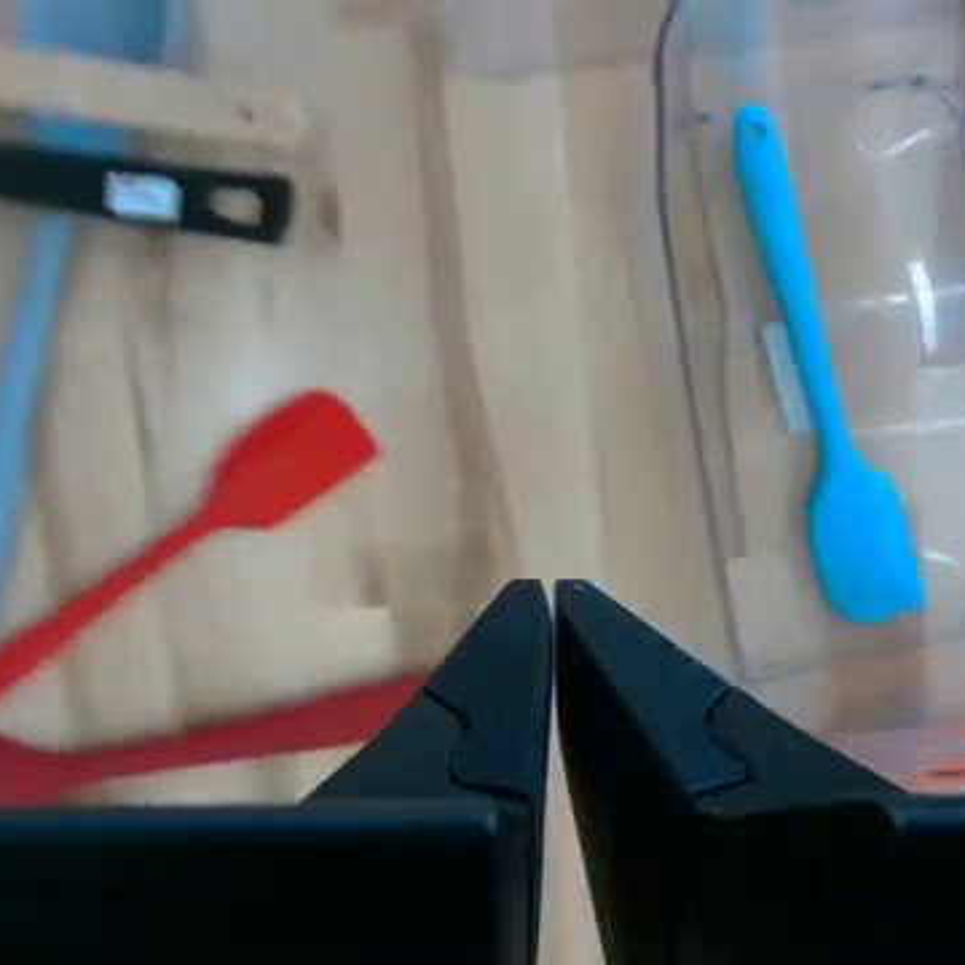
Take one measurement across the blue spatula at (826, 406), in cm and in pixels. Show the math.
Physical size ≈ 21.1 cm
Edge pixels: (752, 106), (881, 624)
Size in the image = √((881 − 752)² + (624 − 106)²) = 534 px
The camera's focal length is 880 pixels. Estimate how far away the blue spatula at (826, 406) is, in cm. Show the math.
Distance from the camera = focal length × physical size / size in the image = 880 × 21.1 / 534 = 34.8 cm
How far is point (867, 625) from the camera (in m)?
0.359
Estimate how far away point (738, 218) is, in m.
0.343
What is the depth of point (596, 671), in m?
0.083
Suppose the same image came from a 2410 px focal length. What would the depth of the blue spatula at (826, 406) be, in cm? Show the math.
Distance from the camera = focal length × physical size / size in the image = 2410 × 21.1 / 534 = 95.2 cm
